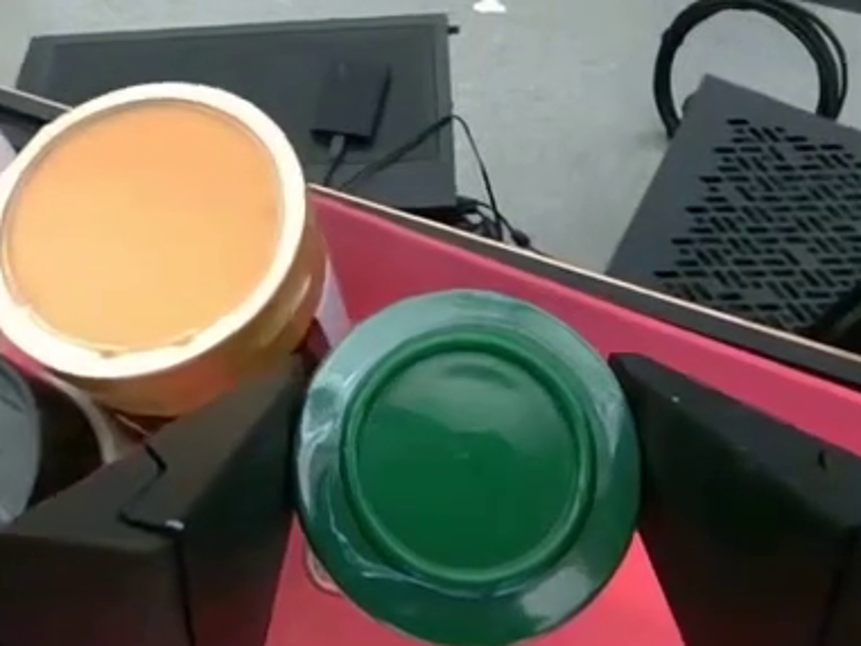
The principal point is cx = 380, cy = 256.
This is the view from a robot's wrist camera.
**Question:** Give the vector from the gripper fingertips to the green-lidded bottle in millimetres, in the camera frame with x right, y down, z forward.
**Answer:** (0, 7, -20)

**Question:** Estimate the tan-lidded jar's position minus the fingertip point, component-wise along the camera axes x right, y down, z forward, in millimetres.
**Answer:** (-50, -20, 16)

